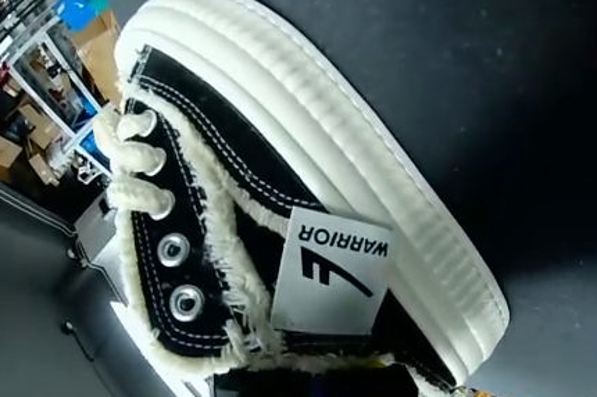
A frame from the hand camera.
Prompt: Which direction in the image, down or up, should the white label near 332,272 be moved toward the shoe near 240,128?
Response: Up

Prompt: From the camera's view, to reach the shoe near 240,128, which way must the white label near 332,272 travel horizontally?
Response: Left

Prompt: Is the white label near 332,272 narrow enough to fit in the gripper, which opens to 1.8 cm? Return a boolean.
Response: False

